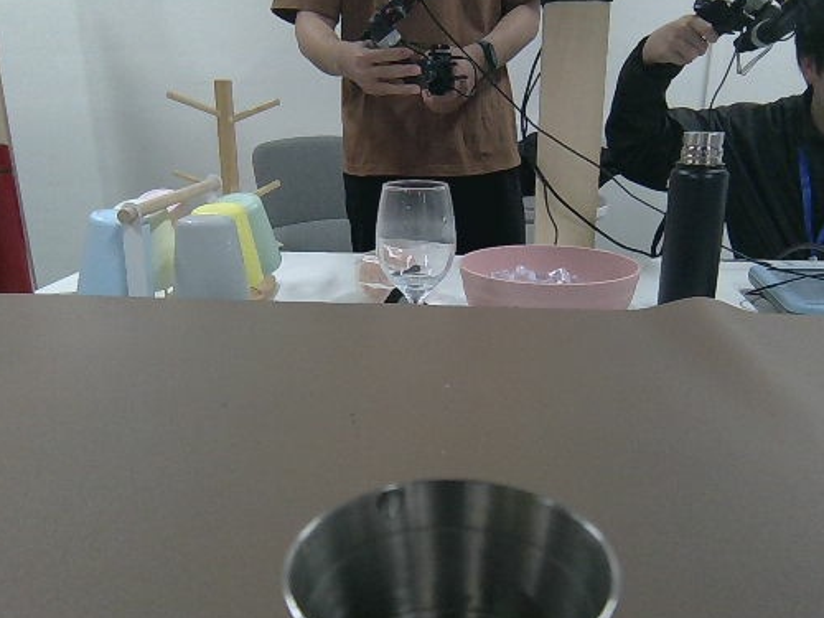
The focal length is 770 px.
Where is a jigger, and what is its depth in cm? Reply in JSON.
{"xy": [450, 602], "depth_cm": 13.5}
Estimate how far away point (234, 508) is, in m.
0.348
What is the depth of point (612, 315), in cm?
62.7
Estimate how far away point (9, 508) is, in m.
0.349
